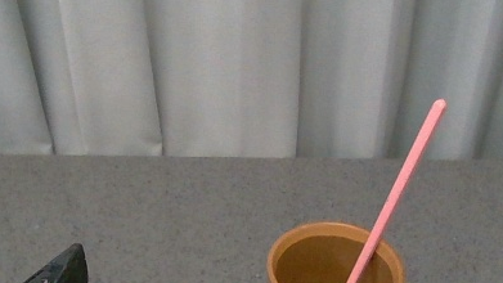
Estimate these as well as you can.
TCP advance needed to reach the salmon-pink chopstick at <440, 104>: 8.1 in.
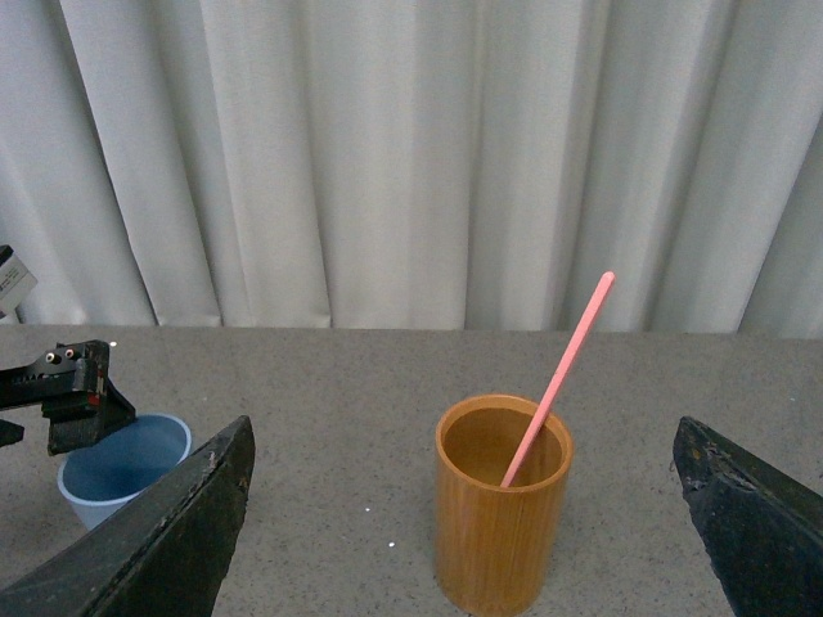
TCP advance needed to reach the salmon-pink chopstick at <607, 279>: 7.9 in.
